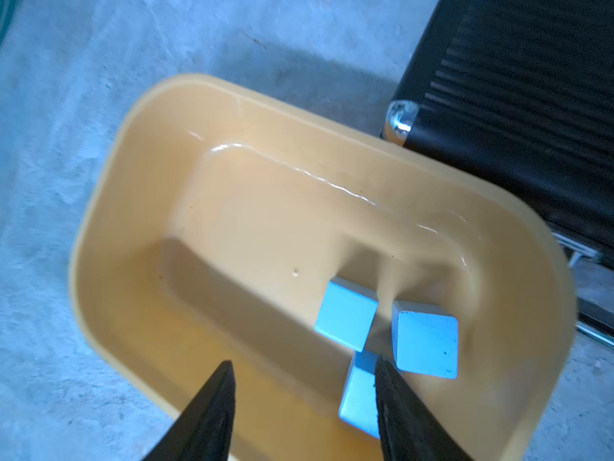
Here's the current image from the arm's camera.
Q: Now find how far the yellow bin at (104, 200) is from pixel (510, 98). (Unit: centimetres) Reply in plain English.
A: Best guess: 22.2 centimeters.
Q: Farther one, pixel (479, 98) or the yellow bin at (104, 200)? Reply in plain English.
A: the yellow bin at (104, 200)
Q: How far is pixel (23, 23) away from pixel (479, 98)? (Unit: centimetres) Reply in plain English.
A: Roughly 45.7 centimeters.
